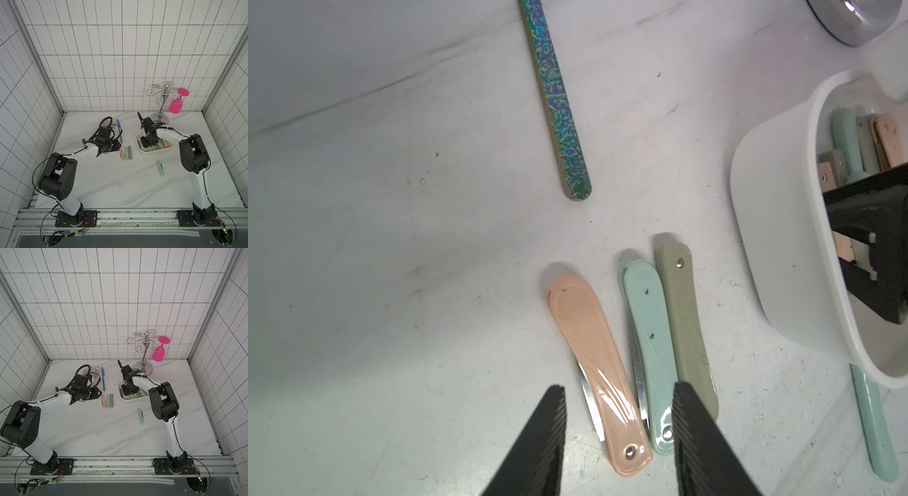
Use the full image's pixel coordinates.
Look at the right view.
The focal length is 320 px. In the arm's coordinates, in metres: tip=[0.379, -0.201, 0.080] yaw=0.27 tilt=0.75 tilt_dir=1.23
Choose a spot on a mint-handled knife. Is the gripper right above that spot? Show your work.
Mint-handled knife: at (648, 339)
Going straight down, the gripper lands at: (608, 397)
Gap right in the image ≈ 0.055 m
Gap up in the image ≈ -0.001 m
Image right, in the arm's axes = (cos(yaw), sin(yaw)) = (cos(0.27), sin(0.27)) = (0.964, 0.267)
Image up, in the arm's axes = (-sin(yaw), cos(yaw)) = (-0.267, 0.964)
Move = gap right × image right + gap up × image up = 0.055 × (0.964, 0.267) + (-0.001) × (-0.267, 0.964) = (0.053, 0.014) m
Target = tip + move = (0.379, -0.201) + (0.053, 0.014) = (0.432, -0.187) m
Length of the move = √(0.053² + 0.014²) = 0.055 m
Lined up (within 0.02 m)? 0.055 ≥ 0.02, so no
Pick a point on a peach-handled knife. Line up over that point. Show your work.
Peach-handled knife: at (591, 359)
Going straight down, the gripper lands at: (608, 397)
Gap right in the image ≈ 0.021 m (measured parallel to the ground, though from here the point appears left of the landing spot)
Gap up in the image ≈ -0.006 m (measured parallel to the ground, though from here the point appears above the landing spot)
Image right, in the arm's axes = (cos(yaw), sin(yaw)) = (cos(0.27), sin(0.27)) = (0.964, 0.267)
Image up, in the arm's axes = (-sin(yaw), cos(yaw)) = (-0.267, 0.964)
Move = gap right × image right + gap up × image up = 0.021 × (0.964, 0.267) + (-0.006) × (-0.267, 0.964) = (0.022, 0.000) m
Target = tip + move = (0.379, -0.201) + (0.022, 0.000) = (0.401, -0.201) m
Length of the move = √(0.022² + 0.000²) = 0.022 m
Lined up already (within 0.02 m)? 0.022 ≥ 0.02, so no
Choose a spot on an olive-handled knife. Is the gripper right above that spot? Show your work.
Olive-handled knife: at (685, 319)
Going straight down, the gripper lands at: (608, 397)
Gap right in the image ≈ 0.079 m
Gap up in the image ≈ 0.006 m
Image right, in the arm's axes = (cos(yaw), sin(yaw)) = (cos(0.27), sin(0.27)) = (0.964, 0.267)
Image up, in the arm's axes = (-sin(yaw), cos(yaw)) = (-0.267, 0.964)
Move = gap right × image right + gap up × image up = 0.079 × (0.964, 0.267) + 0.006 × (-0.267, 0.964) = (0.075, 0.027) m
Target = tip + move = (0.379, -0.201) + (0.075, 0.027) = (0.454, -0.174) m
Length of the move = √(0.075² + 0.027²) = 0.080 m
Lined up (within 0.02 m)? 0.080 ≥ 0.02, so no
